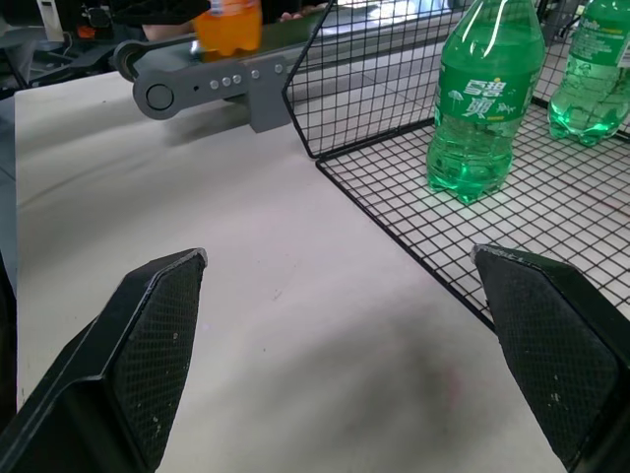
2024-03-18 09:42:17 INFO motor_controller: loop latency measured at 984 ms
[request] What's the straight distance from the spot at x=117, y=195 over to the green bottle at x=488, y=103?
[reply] About 28.7 cm, straight-line.
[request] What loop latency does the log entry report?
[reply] The log entry reports a loop latency of 984 ms.
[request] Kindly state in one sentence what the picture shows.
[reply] The picture shows a gripper's view of a white table with green bottles in a black wire basket and a grey conveyor-like device behind it.
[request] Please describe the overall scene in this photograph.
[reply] The photograph shows a white tabletop viewed between two dark gripper fingers. Green bottles stand in a black wire mesh basket on the right, while a grey conveyor-like device with an orange item on it is visible in the background. Much of the table in the foreground is empty.
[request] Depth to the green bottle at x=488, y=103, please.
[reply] Around 24.3 cm.
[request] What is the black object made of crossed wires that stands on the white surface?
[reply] A wire mesh basket or rack.
